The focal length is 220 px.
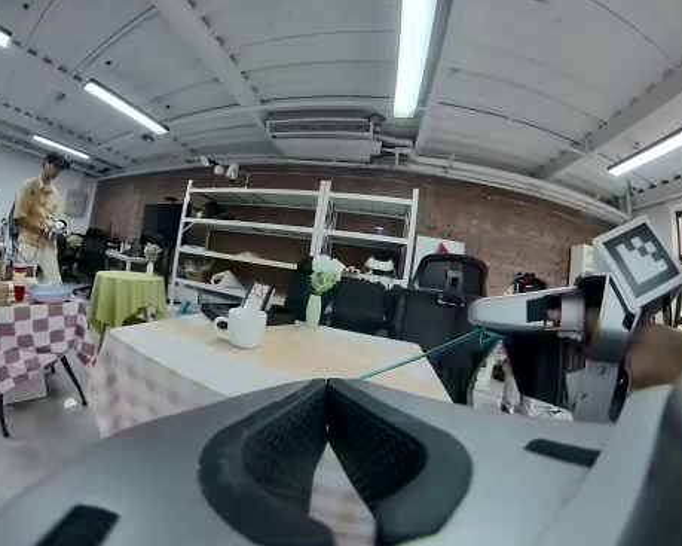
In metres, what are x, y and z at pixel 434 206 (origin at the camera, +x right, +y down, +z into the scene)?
(1.255, -0.889, 2.834)

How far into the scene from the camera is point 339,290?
2.015 metres

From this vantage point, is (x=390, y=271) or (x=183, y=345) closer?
(x=183, y=345)

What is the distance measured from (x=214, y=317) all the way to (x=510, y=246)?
11.273 feet

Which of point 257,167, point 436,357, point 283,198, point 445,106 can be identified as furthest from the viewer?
point 257,167

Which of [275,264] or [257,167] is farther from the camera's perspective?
[257,167]

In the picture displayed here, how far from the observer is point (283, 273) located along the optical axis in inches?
115.45

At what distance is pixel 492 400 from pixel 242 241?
11.888ft

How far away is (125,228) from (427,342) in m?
5.649

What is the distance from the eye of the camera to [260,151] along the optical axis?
3.153 meters

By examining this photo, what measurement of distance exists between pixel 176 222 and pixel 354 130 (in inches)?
112.35

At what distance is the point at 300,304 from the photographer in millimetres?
1951

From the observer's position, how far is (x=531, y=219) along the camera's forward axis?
264.5 centimetres

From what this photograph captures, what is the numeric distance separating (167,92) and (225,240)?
2184 mm

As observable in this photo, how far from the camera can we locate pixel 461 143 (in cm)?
250.2

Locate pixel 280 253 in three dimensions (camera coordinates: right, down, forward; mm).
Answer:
(-843, -269, 3021)

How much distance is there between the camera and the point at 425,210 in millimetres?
2847

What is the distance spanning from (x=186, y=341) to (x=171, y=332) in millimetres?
73

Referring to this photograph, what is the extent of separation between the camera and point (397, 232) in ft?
9.410

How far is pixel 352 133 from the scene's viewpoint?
228.1 centimetres

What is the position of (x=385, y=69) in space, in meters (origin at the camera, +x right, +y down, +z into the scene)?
(0.437, -1.859, 1.622)

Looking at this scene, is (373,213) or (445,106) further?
(373,213)

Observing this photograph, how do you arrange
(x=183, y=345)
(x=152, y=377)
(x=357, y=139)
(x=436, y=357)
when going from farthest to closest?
(x=357, y=139) → (x=436, y=357) → (x=183, y=345) → (x=152, y=377)
